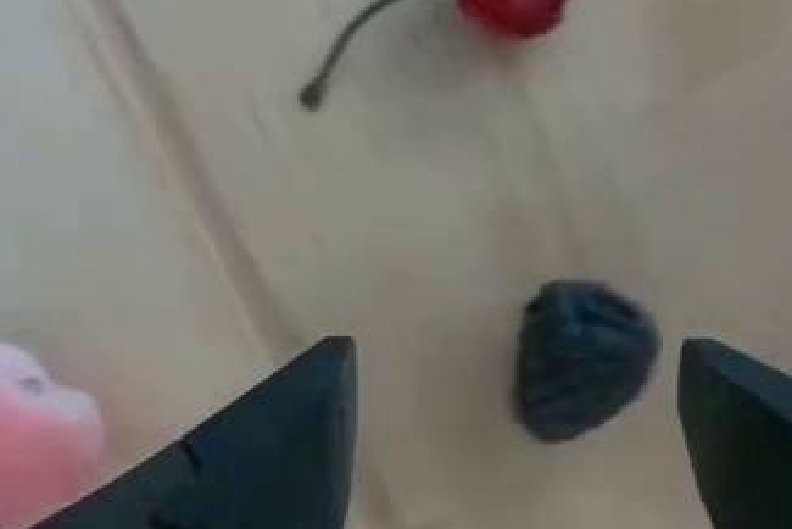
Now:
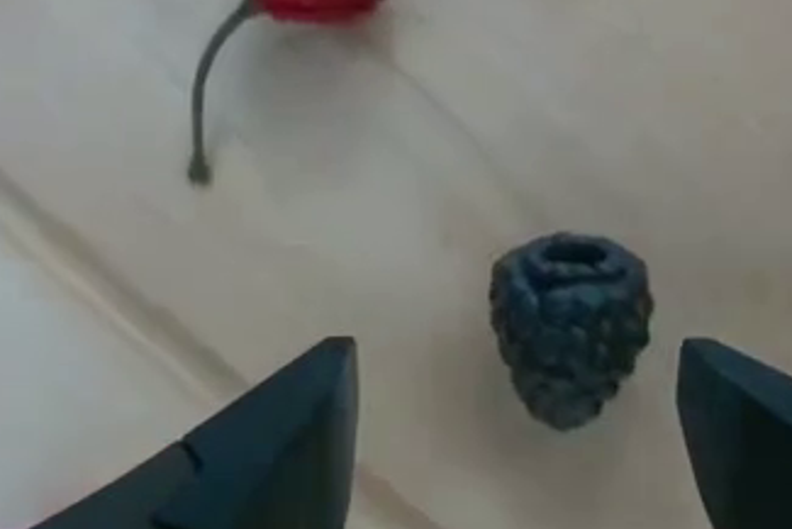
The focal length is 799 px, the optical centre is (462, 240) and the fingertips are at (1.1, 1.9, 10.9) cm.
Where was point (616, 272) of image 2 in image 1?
[644, 331]
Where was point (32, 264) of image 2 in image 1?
[125, 117]
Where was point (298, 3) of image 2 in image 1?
[486, 7]
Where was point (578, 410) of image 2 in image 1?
[566, 430]
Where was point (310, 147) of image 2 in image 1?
[419, 122]
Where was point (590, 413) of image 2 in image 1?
[570, 435]
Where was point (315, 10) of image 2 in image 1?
[494, 19]
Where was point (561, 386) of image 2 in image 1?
[563, 405]
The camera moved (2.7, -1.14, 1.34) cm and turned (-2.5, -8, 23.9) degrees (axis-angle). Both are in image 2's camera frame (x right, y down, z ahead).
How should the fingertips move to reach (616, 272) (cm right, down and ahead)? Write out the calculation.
Match in image 1: (644, 331)
Lens distortion: small
With the camera's turn undone = (644, 331) rotated by (2.5, 8, -23.9) degrees = (778, 192)
Parallax in x = 778 - 616 = 162 px
Pixels from centre = 778 - 462 = 316 px
Depth = (focal length × move right - pixels from centre × move ahead) / parallax = (799 × 2.7 - 316 × 1.34) / 162 = (2157.3 - 423.44) / 162 = 1733.86 / 162 = 10.7 cm
Right of the camera = (x - centre x) × depth / focal length = (616 - 462) × 10.7 / 799 = 2.1 cm
Down from the camera = (y - centre y) × depth / focal length = (272 - 240) × 10.7 / 799 = 0.4 cm
From the fingertips = (right, down, depth) - fingertips = (2.1, 0.4, 10.7) - (1.1, 1.9, 10.9) = (1.0, -1.5, -0.2) cm
Between the fingers? maybe
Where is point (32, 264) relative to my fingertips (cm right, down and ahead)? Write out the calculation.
Match in image 1: (125, 117)
Lens distortion: small
With the camera's turn undone = (125, 117) rotated by (2.5, 8, -23.9) degrees = (220, 208)
Parallax in x = 220 - 32 = 188 px
Pixels from centre = 220 - 462 = -242 px
Depth = (focal length × move right - pixels from centre × move ahead) / parallax = (799 × 2.7 - (-242) × 1.34) / 188 = (2157.3 - (-324.28)) / 188 = 2481.58 / 188 = 13.2 cm
Right of the camera = (x - centre x) × depth / focal length = (32 - 462) × 13.2 / 799 = -7.1 cm
Down from the camera = (y - centre y) × depth / focal length = (264 - 240) × 13.2 / 799 = 0.4 cm
From the fingertips = (right, down, depth) - fingertips = (-7.1, 0.4, 13.2) - (1.1, 1.9, 10.9) = (-8.2, -1.5, 2.3) cm
Between the fingers? no
